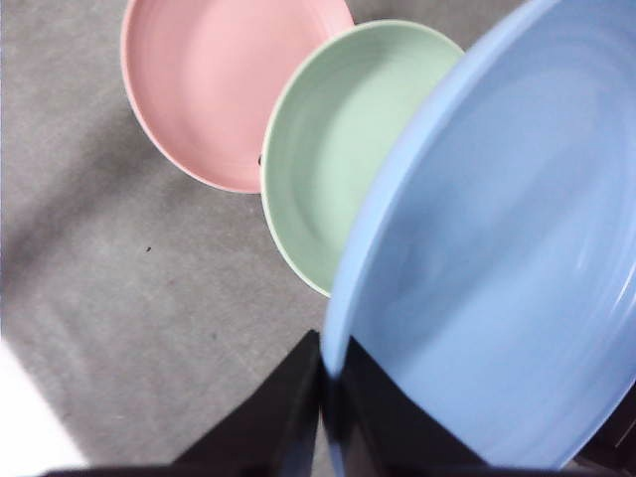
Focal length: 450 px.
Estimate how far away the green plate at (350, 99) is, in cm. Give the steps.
Actual size ≈ 16.1 cm
Edges: (276, 244), (401, 20)
Apparent size = √((401 - 276)² + (244 - 20)²) = 257 px
Depth = focal length · actual size / apparent size = 450 · 16.1 / 257 = 28.2 cm
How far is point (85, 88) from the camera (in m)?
0.502
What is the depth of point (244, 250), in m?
0.409
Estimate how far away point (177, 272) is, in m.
0.414
